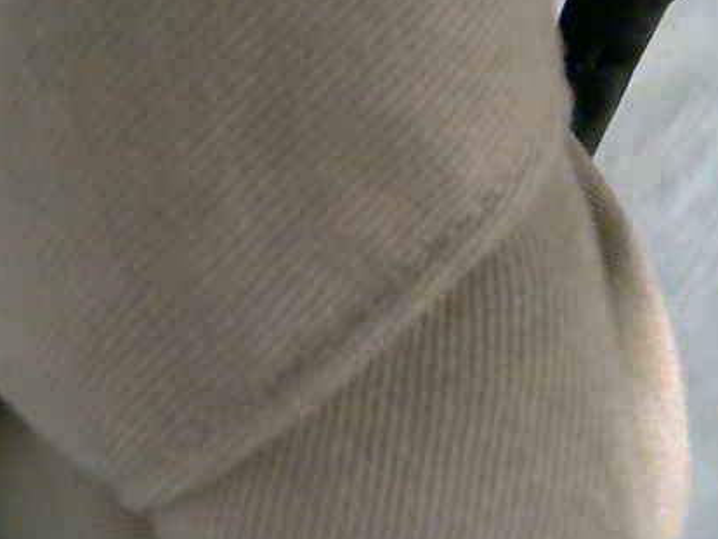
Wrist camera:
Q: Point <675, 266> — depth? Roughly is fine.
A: That's 21 in.
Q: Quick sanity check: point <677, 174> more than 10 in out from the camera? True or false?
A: true
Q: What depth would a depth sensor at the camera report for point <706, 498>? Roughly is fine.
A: Roughly 20 in from the viewpoint.
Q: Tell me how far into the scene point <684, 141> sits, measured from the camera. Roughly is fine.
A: I'd say 21 in.
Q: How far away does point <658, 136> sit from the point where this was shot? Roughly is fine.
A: It's roughly 21 in from the lens.
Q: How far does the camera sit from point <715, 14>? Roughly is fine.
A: The camera is 22 in from point <715, 14>.
